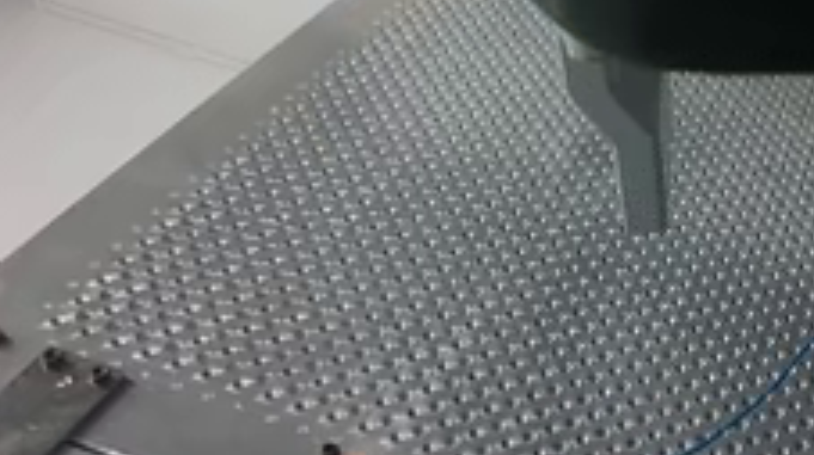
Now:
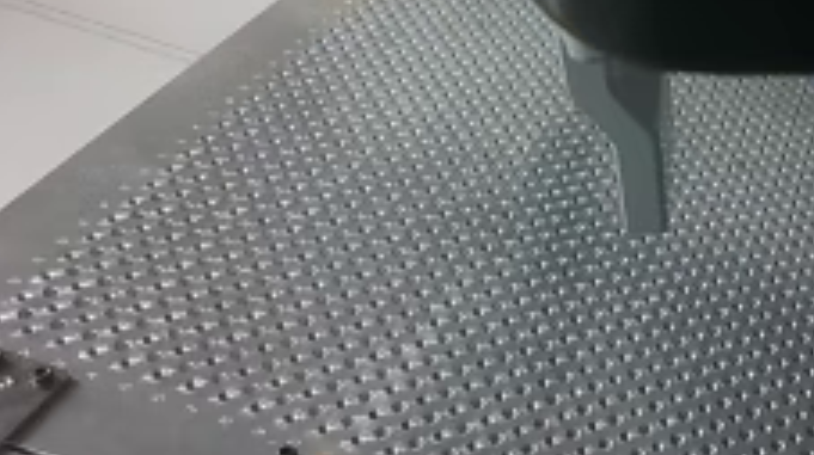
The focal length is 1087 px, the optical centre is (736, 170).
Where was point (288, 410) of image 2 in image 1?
[331, 409]
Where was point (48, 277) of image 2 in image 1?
[104, 281]
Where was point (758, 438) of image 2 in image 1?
[782, 438]
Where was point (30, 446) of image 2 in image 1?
[89, 442]
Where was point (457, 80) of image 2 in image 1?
[491, 88]
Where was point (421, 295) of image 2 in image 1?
[457, 298]
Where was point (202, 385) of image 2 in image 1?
[249, 384]
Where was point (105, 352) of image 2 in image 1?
[158, 353]
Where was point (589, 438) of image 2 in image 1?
[618, 437]
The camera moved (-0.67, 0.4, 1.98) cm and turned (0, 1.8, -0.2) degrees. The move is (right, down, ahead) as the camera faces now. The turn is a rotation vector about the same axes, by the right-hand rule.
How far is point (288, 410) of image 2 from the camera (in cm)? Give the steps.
Same point in image 1: (331, 409)
Lens distortion: small
Without the rotation = (331, 409) rotated by (0, -1.8, 0.2) degrees = (291, 410)
Disparity in x = 291 - 288 = 3 px, too small to triangulate
Depth by eye ≈ 62.0 cm
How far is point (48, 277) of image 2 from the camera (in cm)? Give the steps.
Same point in image 1: (104, 281)
Lens distortion: small
Without the rotation = (104, 281) rotated by (0, -1.8, 0.2) degrees = (57, 281)
Disparity in x = 57 - 48 = 9 px, too small to triangulate
Depth by eye ≈ 65.8 cm
